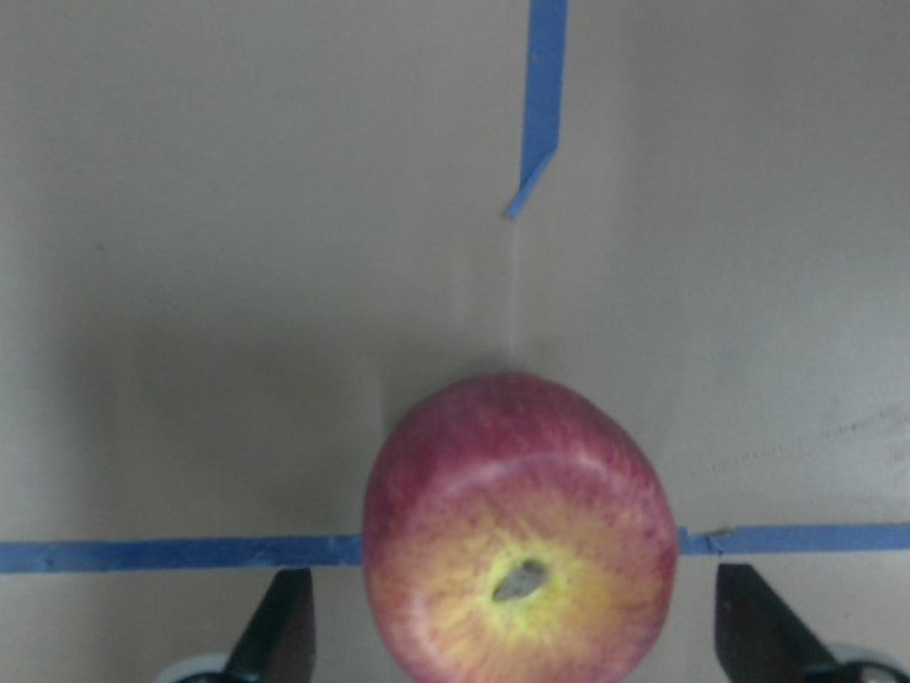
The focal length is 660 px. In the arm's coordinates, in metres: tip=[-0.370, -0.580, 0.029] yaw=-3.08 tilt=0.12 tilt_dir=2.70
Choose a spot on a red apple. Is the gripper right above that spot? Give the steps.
Red apple: pixel (519, 530)
Where the gripper would land: (510, 580)
Gap right in the picture ~ -0.002 m
Gap up in the picture ~ 0.024 m
Picture right, in the arm's axes = (cos(yaw), sin(yaw)) = (cos(-3.08), sin(-3.08)) = (-0.998, -0.062)
Picture up, in the arm's axes = (-sin(yaw), cos(yaw)) = (0.062, -0.998)
Move = gap right * picture right + gap up * picture up = -0.002 * (-0.998, -0.062) + 0.024 * (0.062, -0.998) = (0.003, -0.024) m
New position = tip + move = (-0.370, -0.580) + (0.003, -0.024) = (-0.367, -0.604) m
Length of the move = sqrt(0.003**2 + (-0.024)**2) = 0.024 m
Lined up (within 0.02 m)? 0.024 >= 0.02, so no
